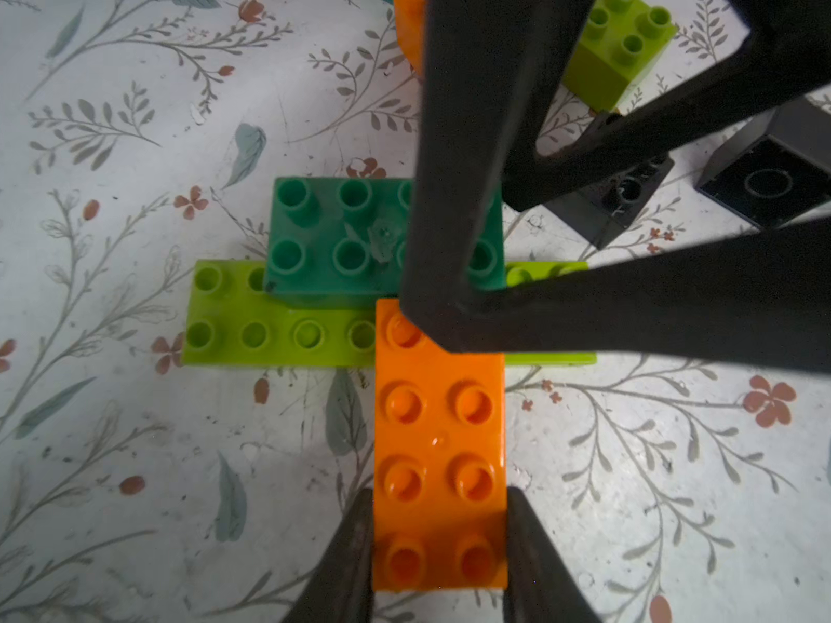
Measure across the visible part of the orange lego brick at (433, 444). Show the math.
Actual size: about 3.0 cm
Opposite edges: (375, 444), (504, 444)
Size in pixels = 504 - 375 = 129 px
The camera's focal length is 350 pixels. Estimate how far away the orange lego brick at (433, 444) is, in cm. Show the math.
Depth = focal length * actual size / size in pixels = 350 * 3.0 / 129 = 8.1 cm
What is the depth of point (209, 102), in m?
0.140
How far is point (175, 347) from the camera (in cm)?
12.1
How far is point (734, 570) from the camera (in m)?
0.109
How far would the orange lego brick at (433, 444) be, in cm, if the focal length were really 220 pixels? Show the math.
Depth = focal length * actual size / size in pixels = 220 * 3.0 / 129 = 5.1 cm
